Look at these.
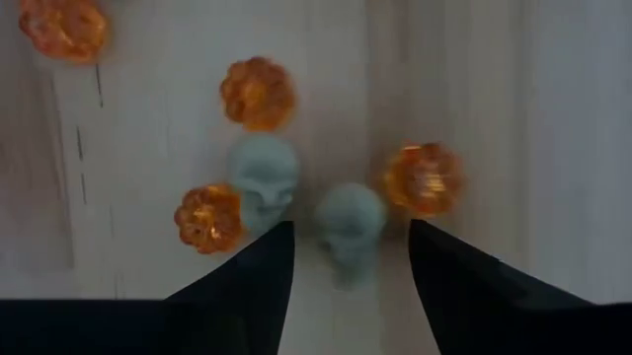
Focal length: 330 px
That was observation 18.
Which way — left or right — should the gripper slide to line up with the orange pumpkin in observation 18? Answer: left
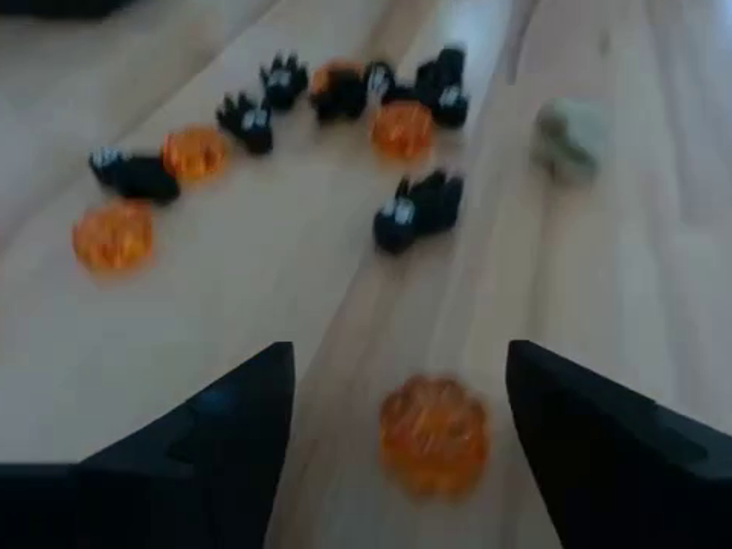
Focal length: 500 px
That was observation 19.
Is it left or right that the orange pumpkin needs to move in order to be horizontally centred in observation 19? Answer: right
